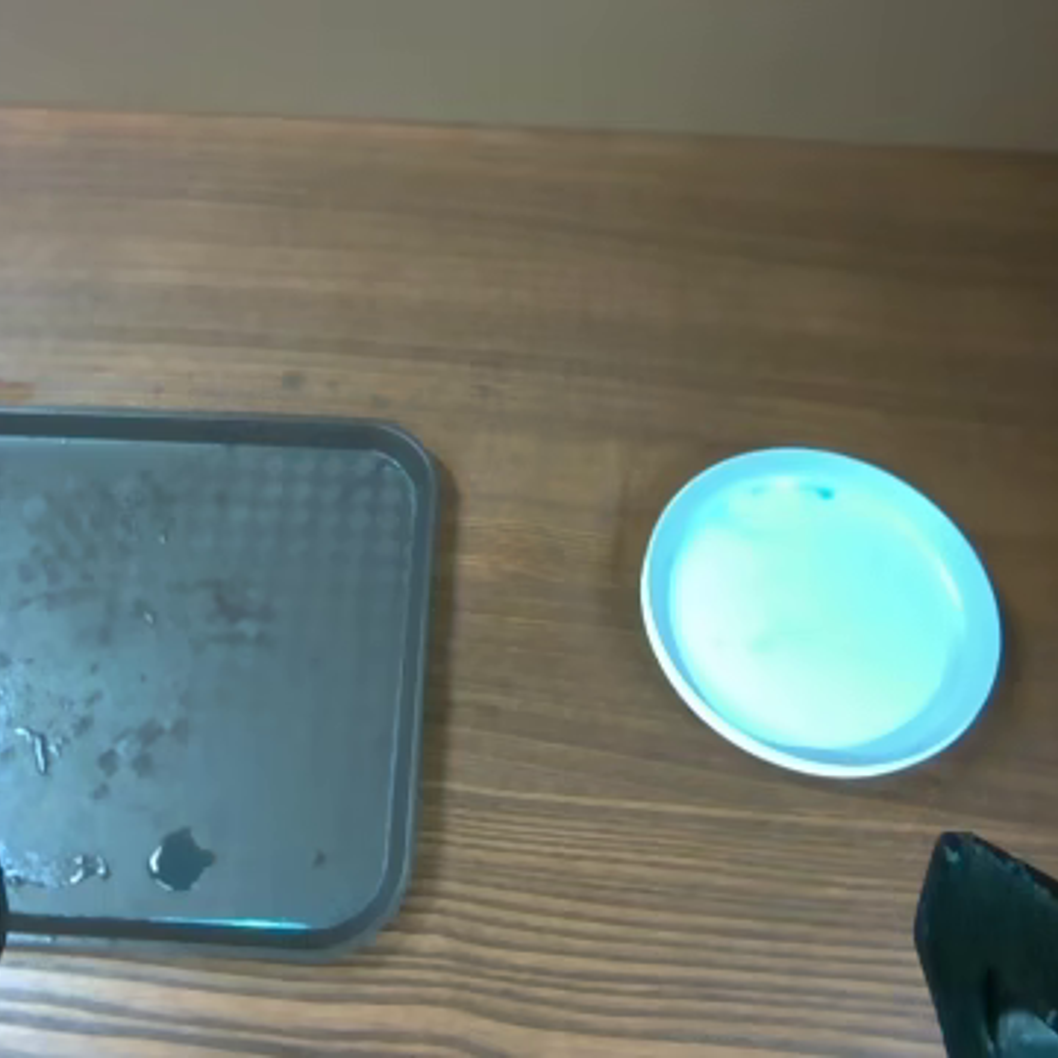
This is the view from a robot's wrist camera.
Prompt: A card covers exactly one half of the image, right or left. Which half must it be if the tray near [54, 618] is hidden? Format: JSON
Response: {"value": "left"}

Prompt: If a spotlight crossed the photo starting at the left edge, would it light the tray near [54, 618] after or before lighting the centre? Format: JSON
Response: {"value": "before"}

